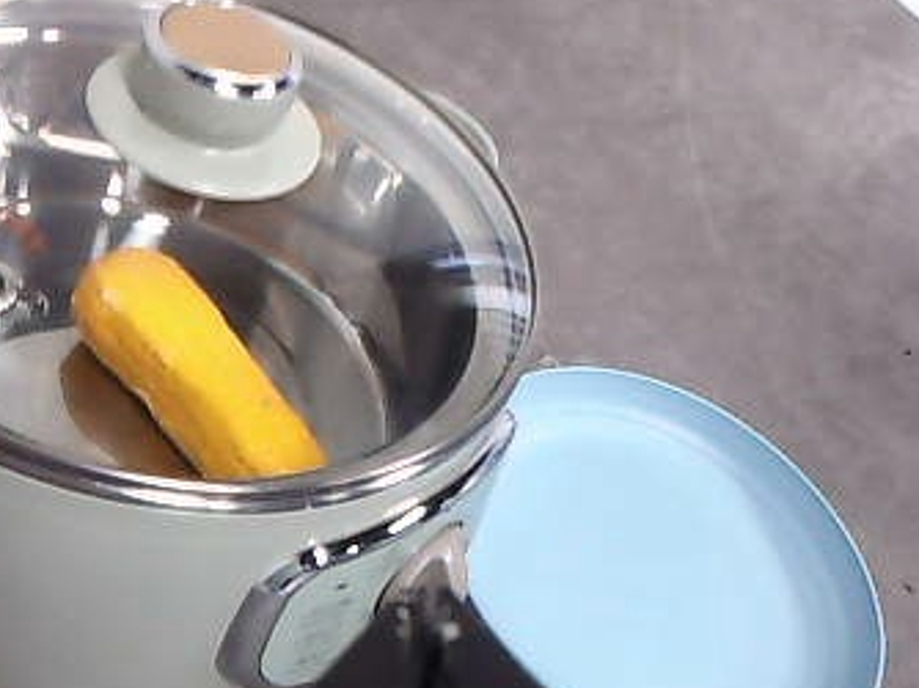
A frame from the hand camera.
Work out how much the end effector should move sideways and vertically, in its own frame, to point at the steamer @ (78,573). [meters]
0.090 to the left / 0.090 down
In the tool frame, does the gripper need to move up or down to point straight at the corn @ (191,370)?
down
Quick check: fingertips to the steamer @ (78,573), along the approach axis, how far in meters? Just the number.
0.172
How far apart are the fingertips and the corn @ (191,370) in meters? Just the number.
0.283
